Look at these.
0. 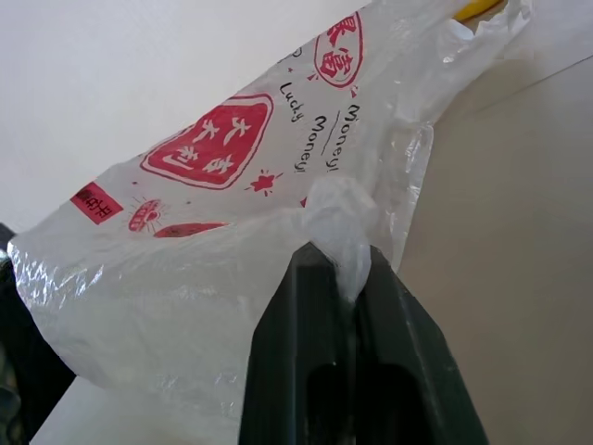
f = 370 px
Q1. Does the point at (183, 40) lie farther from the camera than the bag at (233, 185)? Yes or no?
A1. Yes.

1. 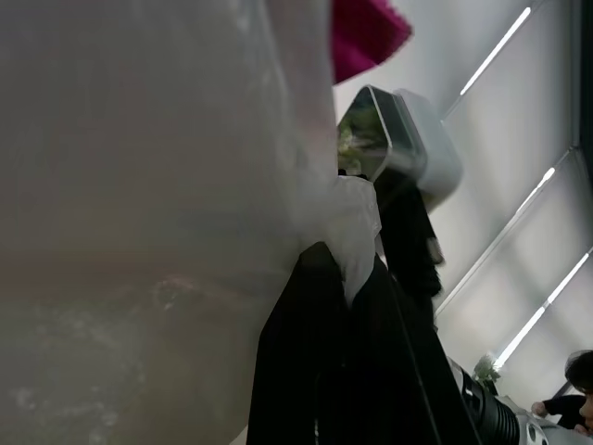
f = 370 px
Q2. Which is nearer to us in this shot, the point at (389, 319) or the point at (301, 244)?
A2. Closer: the point at (389, 319)

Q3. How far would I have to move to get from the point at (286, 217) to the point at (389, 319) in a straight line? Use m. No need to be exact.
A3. Straight line: 0.04 m.

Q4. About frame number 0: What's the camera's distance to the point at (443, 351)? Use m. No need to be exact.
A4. About 0.06 m from the camera.

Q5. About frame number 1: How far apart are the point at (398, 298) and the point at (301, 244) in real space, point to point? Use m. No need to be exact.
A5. The distance is about 0.03 m.

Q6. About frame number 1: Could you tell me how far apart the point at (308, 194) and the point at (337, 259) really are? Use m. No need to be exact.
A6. Approximately 0.02 m.

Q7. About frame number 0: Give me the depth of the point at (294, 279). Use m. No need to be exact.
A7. I'd estimate 0.07 m.

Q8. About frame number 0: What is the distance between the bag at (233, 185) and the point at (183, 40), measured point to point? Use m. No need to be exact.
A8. Roughly 0.50 m.

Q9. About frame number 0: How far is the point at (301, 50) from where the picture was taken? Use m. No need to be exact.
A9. Roughly 0.25 m from the viewpoint.

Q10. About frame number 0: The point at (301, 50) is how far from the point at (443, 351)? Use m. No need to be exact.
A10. Roughly 0.23 m in a straight line.

